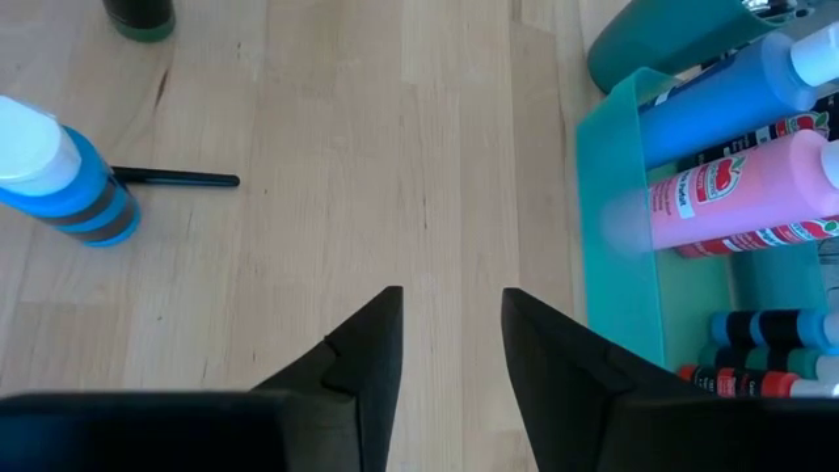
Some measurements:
- fingertip advance needed to reach the blue bottle at (755, 89): 15.7 cm
- the blue bottle at (755, 89) L/R of the fingertips: right
